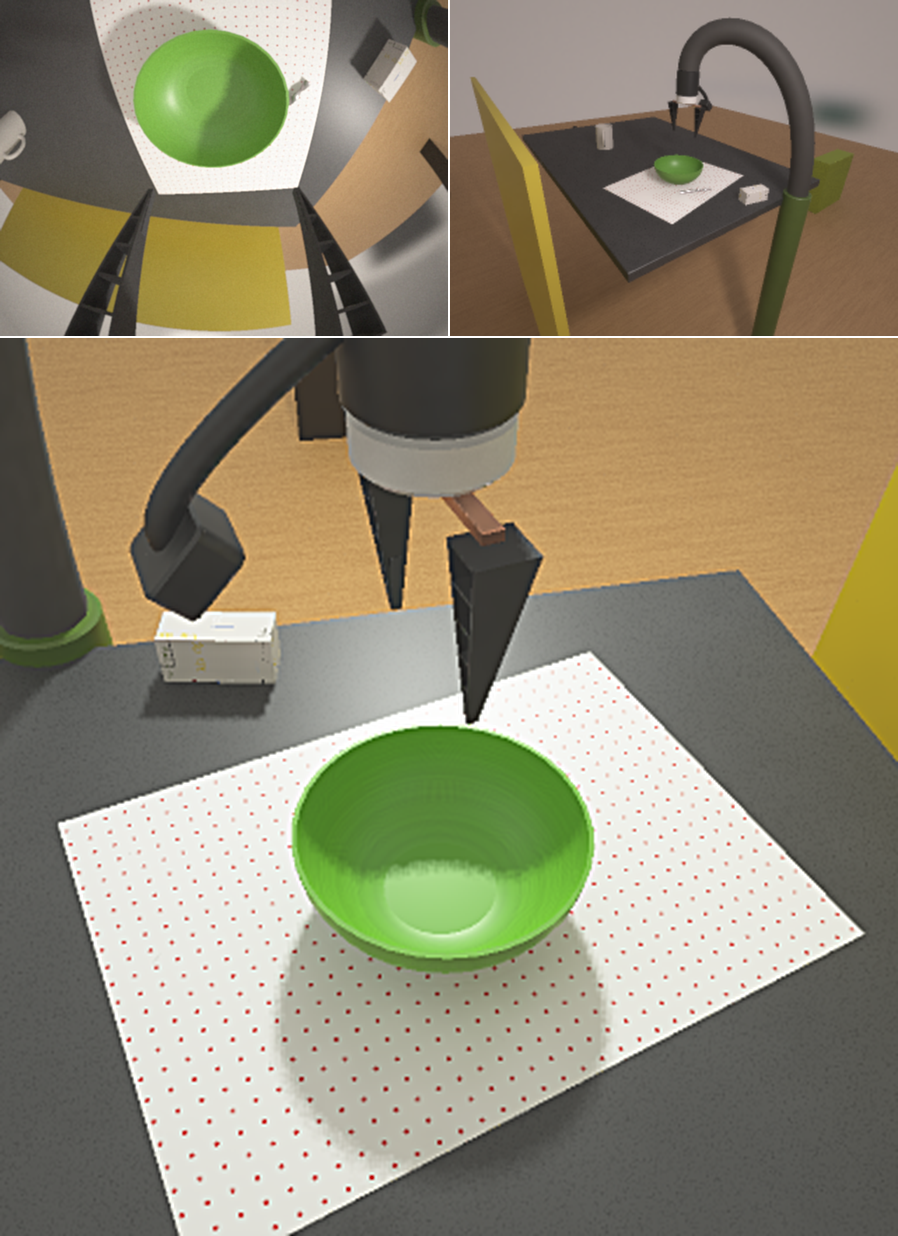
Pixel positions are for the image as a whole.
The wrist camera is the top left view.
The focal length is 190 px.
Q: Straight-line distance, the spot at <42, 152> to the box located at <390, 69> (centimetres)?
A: 70.4 cm
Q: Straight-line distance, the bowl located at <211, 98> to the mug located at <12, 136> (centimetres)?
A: 44.4 cm
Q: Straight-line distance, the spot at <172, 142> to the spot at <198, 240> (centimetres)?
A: 44.9 cm
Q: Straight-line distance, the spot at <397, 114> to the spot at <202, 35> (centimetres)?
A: 190.9 cm
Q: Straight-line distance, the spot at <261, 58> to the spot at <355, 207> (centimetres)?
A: 278.5 cm
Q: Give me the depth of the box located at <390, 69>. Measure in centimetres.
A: 17.1 cm
